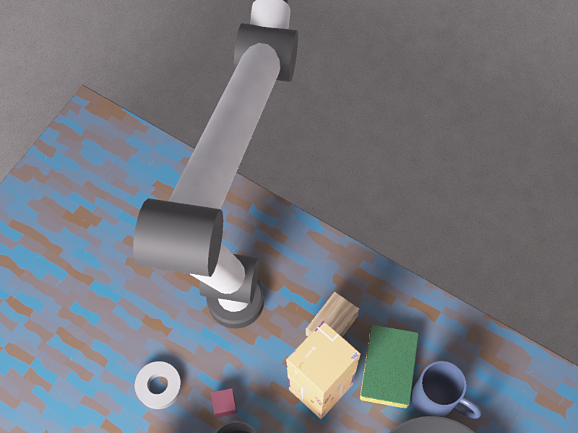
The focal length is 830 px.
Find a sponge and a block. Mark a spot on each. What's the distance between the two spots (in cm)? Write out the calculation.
Sponge: pixel (389, 366), depth ≈ 125.6 cm
Block: pixel (335, 315), depth ≈ 127.7 cm
Offset across the image ≈ 11.1 cm
Depth offset = 127.7 − 125.6 = 2.1 cm
Distance = √(offset across the image² + depth offset²) = √(11.1² + 2.1²) = 11.3 cm
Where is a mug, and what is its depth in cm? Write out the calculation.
Pixel: (442, 391)
Opposite edges: (446, 415), (448, 362)
Apparent size = √((448 − 446)² + (415 − 362)²) = 53 px
Actual size ≈ 8.0 cm
Distance from the camera = focal length × actual size / apparent size = 830 × 8.0 / 53 = 125.3 cm
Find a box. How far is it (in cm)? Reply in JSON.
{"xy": [322, 369], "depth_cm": 108.4}
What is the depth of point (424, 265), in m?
2.337
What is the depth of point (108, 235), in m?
1.383
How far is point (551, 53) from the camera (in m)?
2.607
